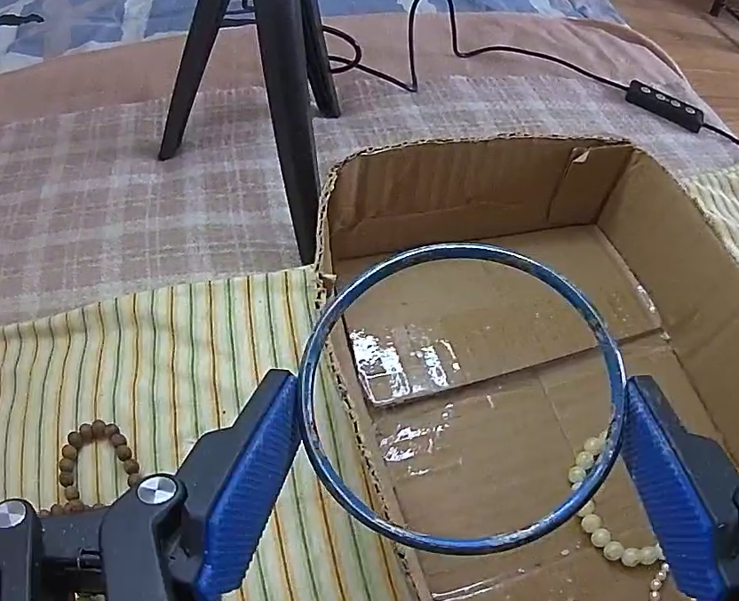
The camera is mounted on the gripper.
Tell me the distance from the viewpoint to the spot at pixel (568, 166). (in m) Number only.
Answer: 0.254
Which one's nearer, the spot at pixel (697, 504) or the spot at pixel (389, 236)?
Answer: spot at pixel (697, 504)
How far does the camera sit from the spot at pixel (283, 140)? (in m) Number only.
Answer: 0.243
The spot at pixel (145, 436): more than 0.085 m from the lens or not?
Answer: yes
